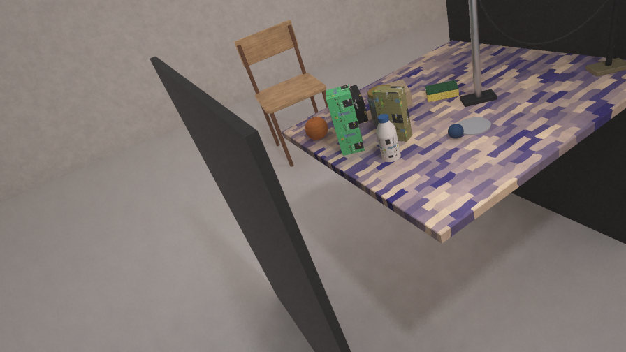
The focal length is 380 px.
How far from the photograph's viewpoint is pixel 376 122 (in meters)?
1.30

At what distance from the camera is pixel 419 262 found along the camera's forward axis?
5.731 ft

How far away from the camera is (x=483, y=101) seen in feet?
4.06

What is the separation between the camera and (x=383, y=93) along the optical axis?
3.702ft

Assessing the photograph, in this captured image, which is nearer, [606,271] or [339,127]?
[339,127]

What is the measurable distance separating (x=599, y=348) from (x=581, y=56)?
968 mm

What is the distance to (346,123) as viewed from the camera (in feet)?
3.81

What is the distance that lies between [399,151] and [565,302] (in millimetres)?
904

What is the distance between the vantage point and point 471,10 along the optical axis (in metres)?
1.10

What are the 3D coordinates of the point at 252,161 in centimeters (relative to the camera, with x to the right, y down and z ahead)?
(-8.8, -2.1, 56.3)

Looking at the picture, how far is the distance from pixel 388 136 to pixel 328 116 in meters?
0.45

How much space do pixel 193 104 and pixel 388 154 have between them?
0.56m

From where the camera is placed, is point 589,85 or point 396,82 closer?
point 589,85

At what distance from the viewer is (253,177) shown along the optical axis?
629mm

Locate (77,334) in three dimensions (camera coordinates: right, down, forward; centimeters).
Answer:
(-122.9, 82.8, 200.5)

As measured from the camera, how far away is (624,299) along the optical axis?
1.36m

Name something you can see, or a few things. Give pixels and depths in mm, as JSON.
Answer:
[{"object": "bottle", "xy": [388, 139], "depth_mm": 1080}, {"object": "box", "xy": [344, 119], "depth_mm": 1154}, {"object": "ball", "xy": [455, 130], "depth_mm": 1096}]
